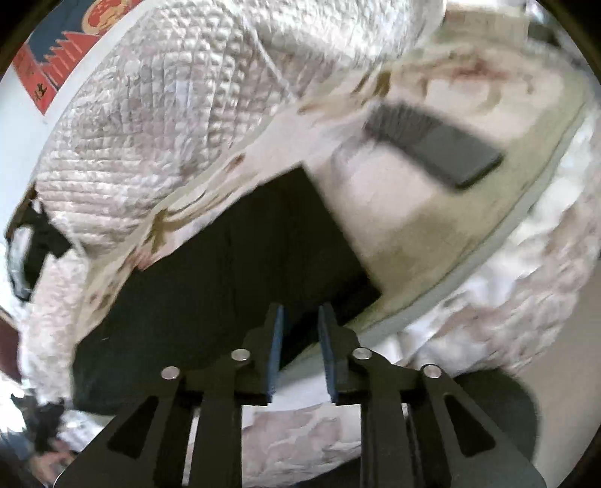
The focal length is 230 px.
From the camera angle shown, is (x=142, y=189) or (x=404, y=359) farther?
(x=142, y=189)

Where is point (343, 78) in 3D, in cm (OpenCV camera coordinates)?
(9.4, -36.2, 37.4)

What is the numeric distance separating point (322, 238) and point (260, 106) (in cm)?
46.2

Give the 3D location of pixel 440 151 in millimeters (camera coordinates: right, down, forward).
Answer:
(126, -90, 163)

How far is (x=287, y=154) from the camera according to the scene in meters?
0.305

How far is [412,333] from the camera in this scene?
124 millimetres

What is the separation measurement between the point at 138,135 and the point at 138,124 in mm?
30

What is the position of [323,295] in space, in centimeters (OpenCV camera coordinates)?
(1.6, 2.7, 14.1)

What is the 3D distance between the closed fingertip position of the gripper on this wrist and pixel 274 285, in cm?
4.0

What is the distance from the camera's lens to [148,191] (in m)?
0.495

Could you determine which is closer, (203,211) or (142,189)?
(203,211)

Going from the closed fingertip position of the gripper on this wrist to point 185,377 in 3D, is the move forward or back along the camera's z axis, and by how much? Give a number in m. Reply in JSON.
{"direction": "back", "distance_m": 0.062}

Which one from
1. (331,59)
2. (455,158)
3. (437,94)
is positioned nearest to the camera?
(455,158)

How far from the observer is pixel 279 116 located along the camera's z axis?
38.8cm

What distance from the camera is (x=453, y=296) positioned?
0.394 ft

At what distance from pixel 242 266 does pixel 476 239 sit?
0.581 feet

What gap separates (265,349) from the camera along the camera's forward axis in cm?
8.1

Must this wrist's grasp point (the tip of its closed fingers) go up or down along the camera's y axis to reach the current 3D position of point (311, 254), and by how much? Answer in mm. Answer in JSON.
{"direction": "up", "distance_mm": 35}

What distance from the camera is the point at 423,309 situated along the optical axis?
124 mm

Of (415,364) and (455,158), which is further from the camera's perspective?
(455,158)

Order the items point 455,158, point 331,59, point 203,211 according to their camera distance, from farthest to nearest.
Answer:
1. point 331,59
2. point 203,211
3. point 455,158

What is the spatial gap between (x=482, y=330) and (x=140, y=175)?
2.251 feet

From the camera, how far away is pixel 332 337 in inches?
3.55

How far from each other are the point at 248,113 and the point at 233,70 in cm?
11.9

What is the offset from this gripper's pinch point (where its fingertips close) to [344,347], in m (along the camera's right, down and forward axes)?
(0.017, 0.001, -0.046)

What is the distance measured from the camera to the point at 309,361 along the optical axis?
0.136m

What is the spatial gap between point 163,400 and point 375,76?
486 mm
